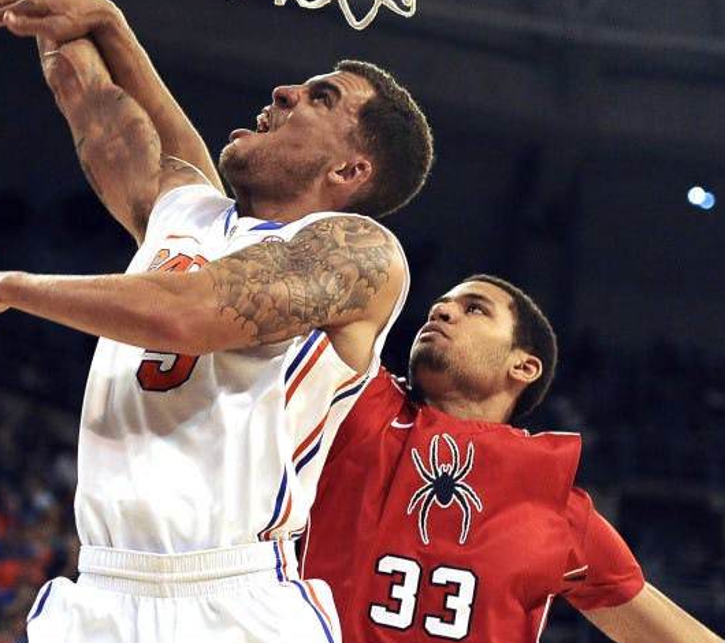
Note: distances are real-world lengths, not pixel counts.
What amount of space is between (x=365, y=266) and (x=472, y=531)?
2.34 feet

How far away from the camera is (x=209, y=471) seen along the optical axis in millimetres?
3008

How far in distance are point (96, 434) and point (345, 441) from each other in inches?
28.8

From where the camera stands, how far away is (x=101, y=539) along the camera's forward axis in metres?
3.03

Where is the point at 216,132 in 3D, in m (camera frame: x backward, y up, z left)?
(-17.92, 1.82, 1.40)

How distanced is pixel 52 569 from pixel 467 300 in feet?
33.8

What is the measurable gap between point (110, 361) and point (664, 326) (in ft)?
54.6

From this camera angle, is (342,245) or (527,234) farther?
(527,234)

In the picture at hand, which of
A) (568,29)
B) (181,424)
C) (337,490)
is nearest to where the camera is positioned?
(181,424)

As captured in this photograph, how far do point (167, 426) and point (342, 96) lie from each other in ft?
2.46

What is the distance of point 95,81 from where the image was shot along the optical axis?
3627 millimetres

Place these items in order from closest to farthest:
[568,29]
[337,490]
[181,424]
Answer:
[181,424] < [337,490] < [568,29]

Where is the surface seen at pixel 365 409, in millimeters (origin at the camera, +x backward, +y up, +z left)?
(-3744, -177, -7)

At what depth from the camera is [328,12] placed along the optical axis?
655 inches

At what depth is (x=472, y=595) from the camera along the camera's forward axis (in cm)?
354

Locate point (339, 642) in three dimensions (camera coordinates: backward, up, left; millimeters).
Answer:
(-3012, -519, 37)

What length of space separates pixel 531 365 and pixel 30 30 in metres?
1.22

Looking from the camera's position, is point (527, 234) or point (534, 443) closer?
point (534, 443)

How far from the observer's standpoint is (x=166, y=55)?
16.6 metres

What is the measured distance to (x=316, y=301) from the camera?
3.05 metres

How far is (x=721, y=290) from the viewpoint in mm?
19380

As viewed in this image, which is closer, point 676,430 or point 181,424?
point 181,424

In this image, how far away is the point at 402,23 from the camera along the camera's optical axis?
16.9 m
